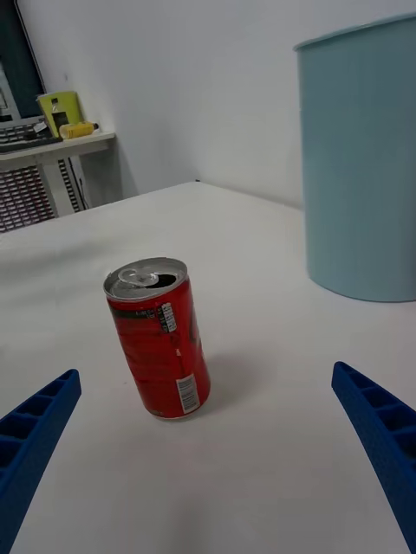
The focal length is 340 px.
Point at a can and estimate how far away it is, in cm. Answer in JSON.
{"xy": [153, 314], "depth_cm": 19.3}
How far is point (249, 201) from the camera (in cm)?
67.5
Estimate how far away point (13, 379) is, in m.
0.304
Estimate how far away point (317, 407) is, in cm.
22.9
